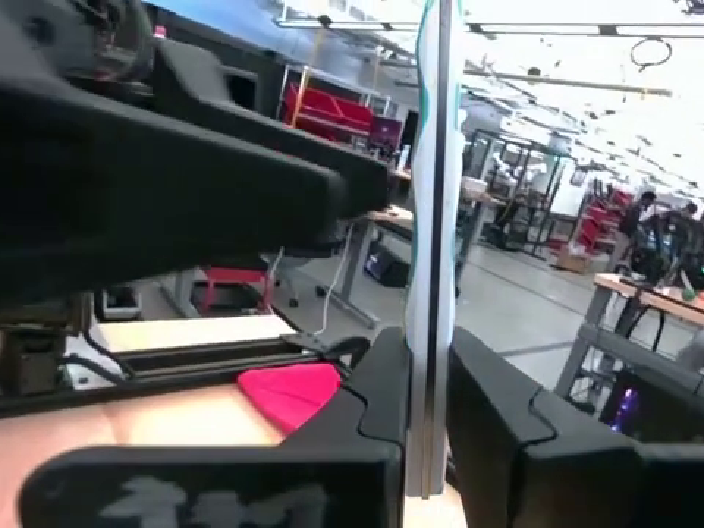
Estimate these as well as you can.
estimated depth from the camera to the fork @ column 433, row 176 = 0.09 m.
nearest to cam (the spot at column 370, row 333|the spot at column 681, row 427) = The spot at column 681, row 427.
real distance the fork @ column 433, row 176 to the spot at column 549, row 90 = 5.44 m.
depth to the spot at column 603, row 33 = 3.92 m.
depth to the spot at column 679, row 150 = 4.34 m.
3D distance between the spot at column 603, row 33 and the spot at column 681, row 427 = 3.39 m.
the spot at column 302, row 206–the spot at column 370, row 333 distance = 2.92 m.
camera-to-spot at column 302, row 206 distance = 0.09 m.
